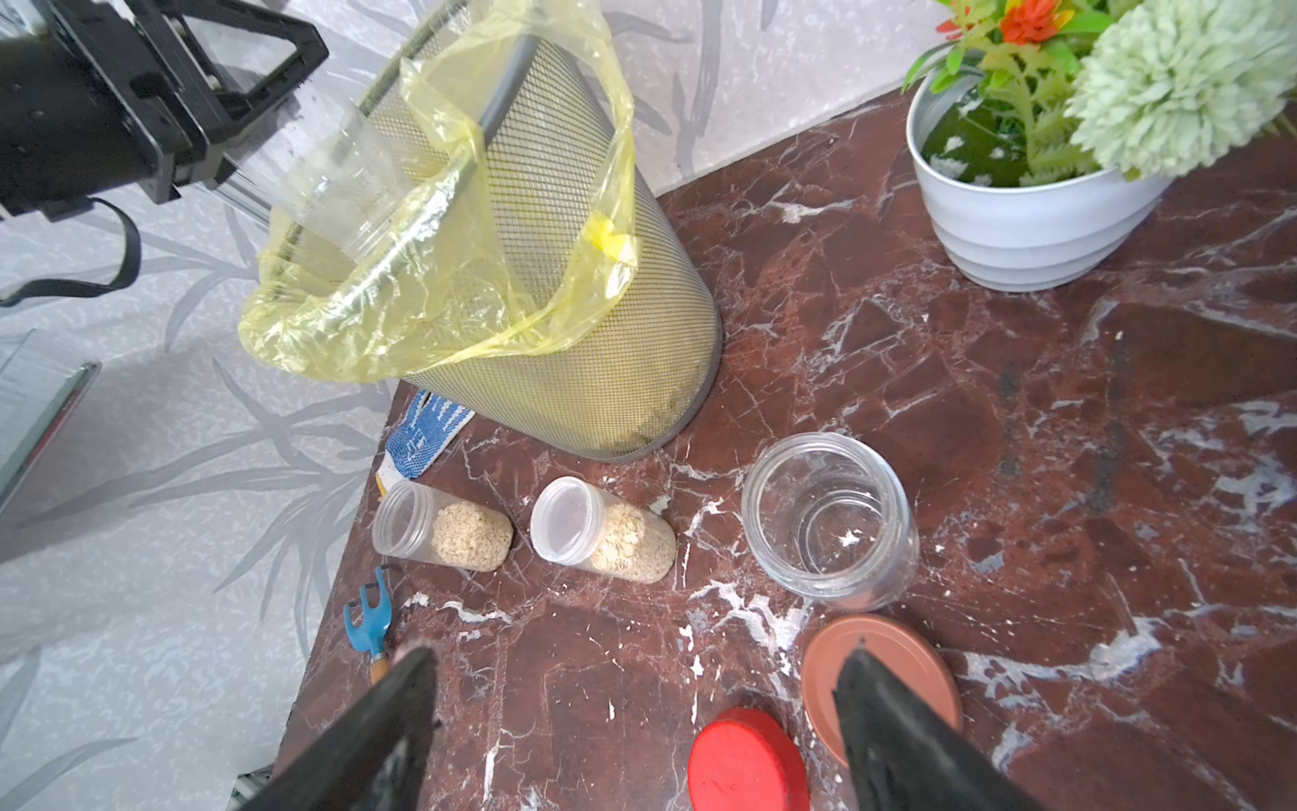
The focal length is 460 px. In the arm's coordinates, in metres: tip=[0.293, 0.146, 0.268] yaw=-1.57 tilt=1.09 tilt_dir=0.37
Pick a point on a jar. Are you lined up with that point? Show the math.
Jar: pixel (596, 533)
Where the gripper would land if lowered straight down: (870, 680)
Gap right in the picture ≈ -0.133 m
Gap up in the picture ≈ 0.079 m
Picture right, in the arm's axes = (cos(yaw), sin(yaw)) = (cos(-1.57), sin(-1.57)) = (0.001, -1.000)
Picture up, in the arm's axes = (-sin(yaw), cos(yaw)) = (1.000, 0.001)
Move = gap right × picture right + gap up × picture up = -0.133 × (0.001, -1.000) + 0.079 × (1.000, 0.001) = (0.079, 0.133) m
Goal = tip + move = (0.293, 0.146) + (0.079, 0.133) = (0.372, 0.279) m
Length of the move = √(0.079² + 0.133²) = 0.155 m
Lined up (within 0.02 m)? 0.155 ≥ 0.02, so no
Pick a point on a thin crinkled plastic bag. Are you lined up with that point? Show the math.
Thin crinkled plastic bag: pixel (429, 302)
Where the gripper would land if lowered straight down: (870, 680)
Gap right in the picture ≈ -0.121 m
Gap up in the picture ≈ 0.149 m
Picture right, in the arm's axes = (cos(yaw), sin(yaw)) = (cos(-1.57), sin(-1.57)) = (0.001, -1.000)
Picture up, in the arm's axes = (-sin(yaw), cos(yaw)) = (1.000, 0.001)
Move = gap right × picture right + gap up × picture up = -0.121 × (0.001, -1.000) + 0.149 × (1.000, 0.001) = (0.149, 0.121) m
Goal = tip + move = (0.293, 0.146) + (0.149, 0.121) = (0.442, 0.267) m
Length of the move = √(0.149² + 0.121²) = 0.192 m
Lined up (within 0.02 m)? 0.192 ≥ 0.02, so no
